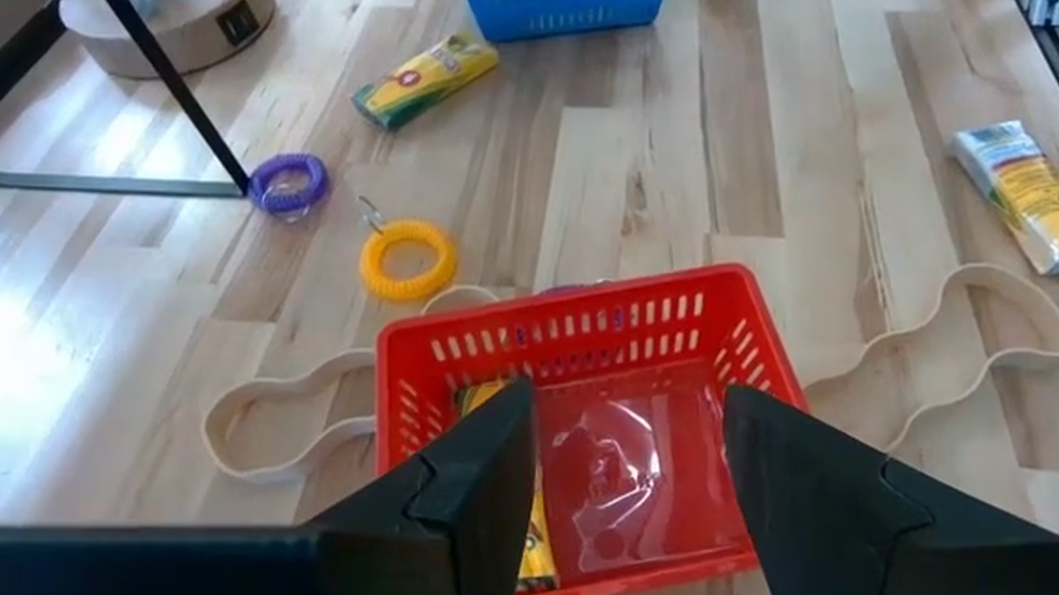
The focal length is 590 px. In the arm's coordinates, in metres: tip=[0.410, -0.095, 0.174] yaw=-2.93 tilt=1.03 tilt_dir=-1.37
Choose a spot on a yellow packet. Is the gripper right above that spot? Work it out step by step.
Yellow packet: pixel (538, 559)
Where the gripper would land: (606, 581)
Offset right in the picture ≈ -0.023 m
Offset up in the picture ≈ 0.007 m
Picture right, in the arm's axes = (cos(yaw), sin(yaw)) = (cos(-2.93), sin(-2.93)) = (-0.978, -0.210)
Picture up, in the arm's axes = (-sin(yaw), cos(yaw)) = (0.210, -0.978)
Move = offset right × picture right + offset up × picture up = -0.023 × (-0.978, -0.210) + 0.007 × (0.210, -0.978) = (0.024, -0.002) m
Target = tip + move = (0.410, -0.095) + (0.024, -0.002) = (0.434, -0.097) m
Length of the move = √(0.024² + (-0.002)²) = 0.024 m
Lined up (within 0.02 m)? 0.024 ≥ 0.02, so no
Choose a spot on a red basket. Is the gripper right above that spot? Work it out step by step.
Red basket: pixel (591, 443)
Where the gripper would land: (606, 581)
Offset right in the picture ≈ -0.003 m
Offset up in the picture ≈ 0.065 m
Picture right, in the arm's axes = (cos(yaw), sin(yaw)) = (cos(-2.93), sin(-2.93)) = (-0.978, -0.210)
Picture up, in the arm's axes = (-sin(yaw), cos(yaw)) = (0.210, -0.978)
Move = offset right × picture right + offset up × picture up = -0.003 × (-0.978, -0.210) + 0.065 × (0.210, -0.978) = (0.017, -0.063) m
Target = tip + move = (0.410, -0.095) + (0.017, -0.063) = (0.427, -0.158) m
Length of the move = √(0.017² + (-0.063)²) = 0.065 m
Lined up (within 0.02 m)? 0.065 ≥ 0.02, so no
